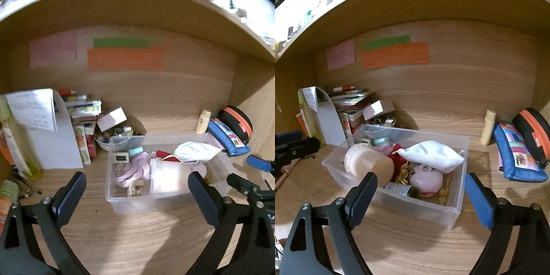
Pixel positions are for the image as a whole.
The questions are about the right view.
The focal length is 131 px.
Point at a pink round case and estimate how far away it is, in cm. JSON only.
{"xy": [426, 179], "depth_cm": 21.0}
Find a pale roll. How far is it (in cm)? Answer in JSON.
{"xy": [367, 161], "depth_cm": 17.5}
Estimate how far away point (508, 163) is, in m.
0.208
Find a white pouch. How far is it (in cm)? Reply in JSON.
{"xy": [433, 155], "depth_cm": 20.6}
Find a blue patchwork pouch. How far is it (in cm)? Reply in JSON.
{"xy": [519, 156], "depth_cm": 20.7}
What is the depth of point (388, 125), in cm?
34.5
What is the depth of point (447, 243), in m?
0.150
